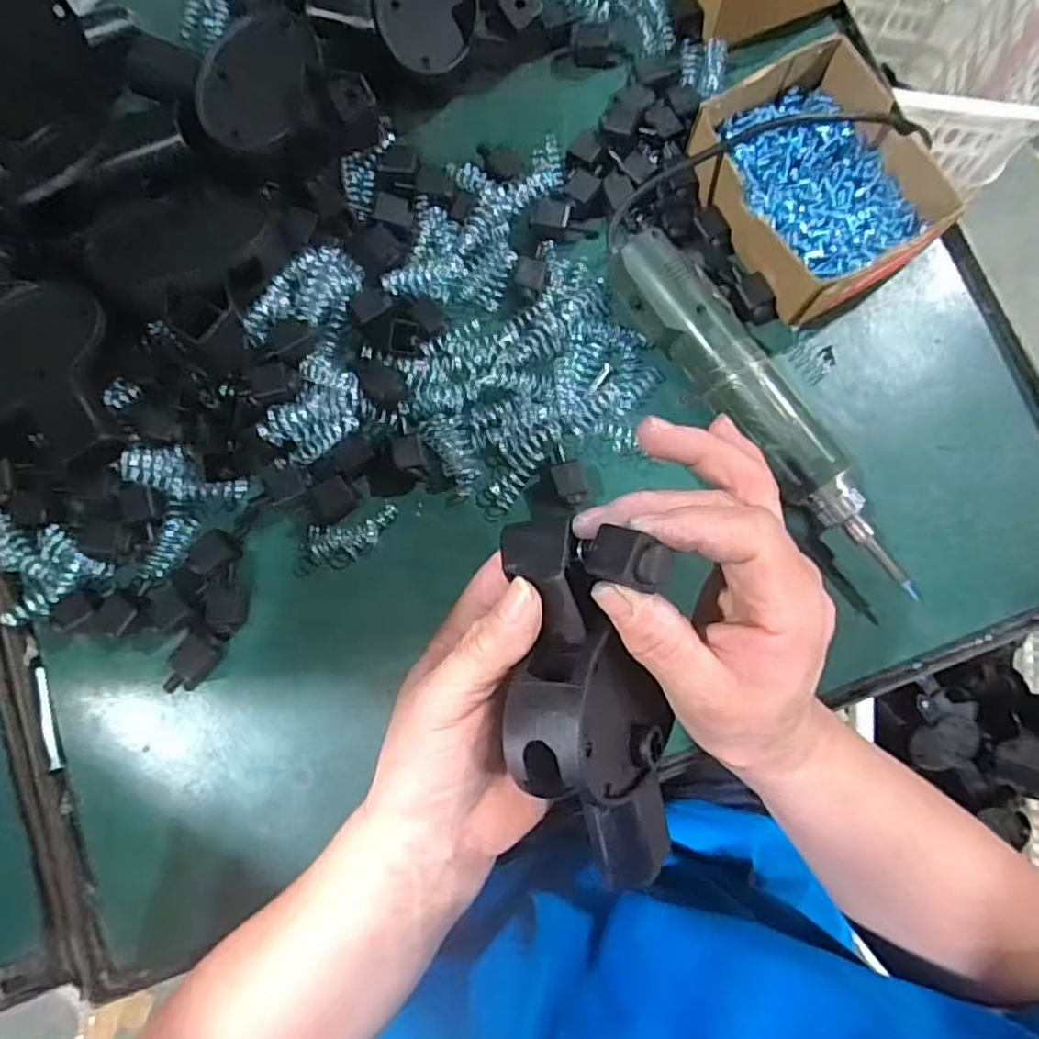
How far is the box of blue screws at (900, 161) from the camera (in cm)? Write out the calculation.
Endpoints: (750, 74), (884, 282)
Real size ≈ 15.2 cm
Apparent size = √((884 − 750)² + (282 − 74)²) = 247 px
Focal length ≈ 670 px
Depth = focal length × real size ÷ apparent size = 670 × 15.2 ÷ 247 = 41.2 cm
